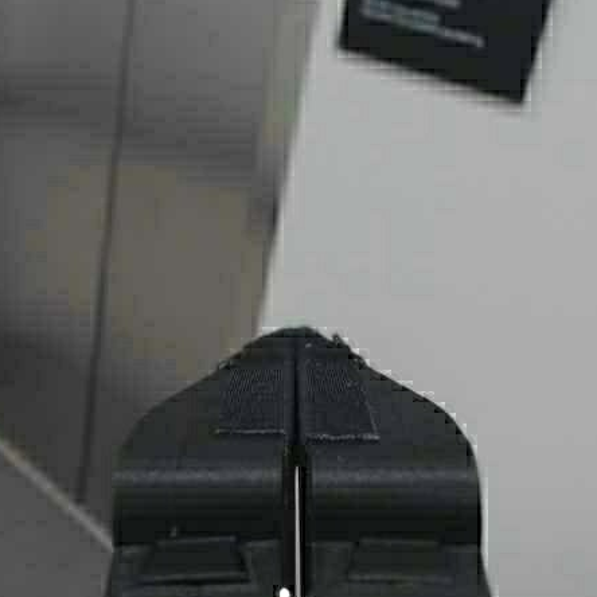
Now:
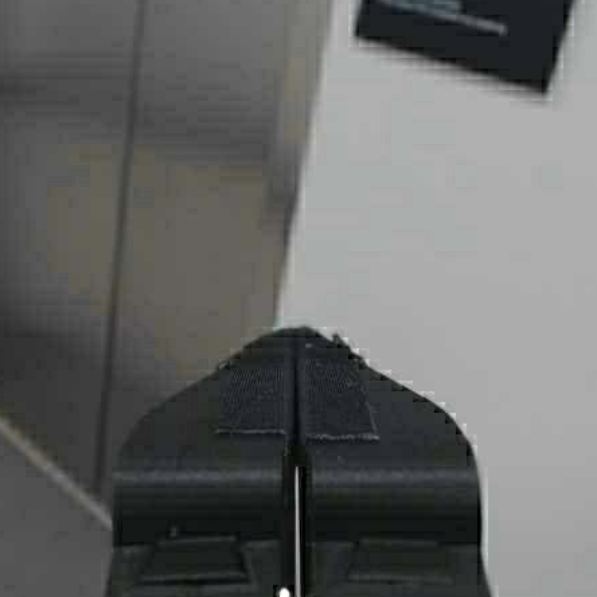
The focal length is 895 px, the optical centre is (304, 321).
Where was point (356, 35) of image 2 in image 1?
[335, 46]
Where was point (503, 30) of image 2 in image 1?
[481, 42]
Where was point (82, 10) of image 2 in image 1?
[71, 21]
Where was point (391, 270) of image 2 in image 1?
[372, 280]
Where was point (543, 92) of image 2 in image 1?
[521, 102]
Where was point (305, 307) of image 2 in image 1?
[287, 316]
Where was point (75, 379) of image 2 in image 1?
[62, 389]
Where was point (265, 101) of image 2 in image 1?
[251, 112]
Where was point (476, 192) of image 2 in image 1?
[455, 202]
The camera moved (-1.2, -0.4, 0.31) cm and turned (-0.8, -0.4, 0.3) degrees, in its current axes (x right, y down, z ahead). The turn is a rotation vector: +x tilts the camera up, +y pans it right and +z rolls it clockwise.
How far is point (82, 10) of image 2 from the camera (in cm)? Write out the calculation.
Same point in image 1: (71, 21)
Lens distortion: small
Corrected for the turn = (71, 21) rotated by (0.8, 0.4, -0.3) degrees = (75, 9)
Shift in x = 75 - 82 = -7 px, too small to triangulate
Estimated depth ≈ 139.7 cm
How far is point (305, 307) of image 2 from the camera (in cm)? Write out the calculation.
Same point in image 1: (287, 316)
Lens distortion: small
Corrected for the turn = (287, 316) rotated by (0.8, 0.4, -0.3) degrees = (293, 304)
Shift in x = 293 - 305 = -12 px
Pixels from centre = 293 - 304 = -11 px
Depth = (focal length · move right - pixels from centre · move ahead) / shift = (895 · (-1.2) - (-11) · 0.31) / (-12) = (-1074 - (-3.41)) / (-12) = -1070.59 / (-12) = 89.2 cm
